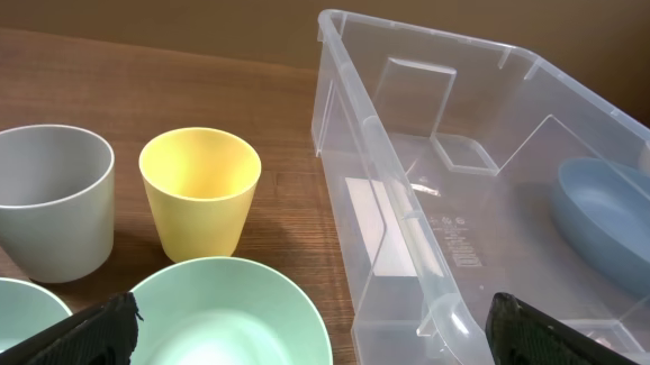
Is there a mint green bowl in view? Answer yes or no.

yes

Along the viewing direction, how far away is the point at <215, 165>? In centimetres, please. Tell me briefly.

It's about 27.7 centimetres away.

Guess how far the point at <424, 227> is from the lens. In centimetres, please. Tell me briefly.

Approximately 16.2 centimetres.

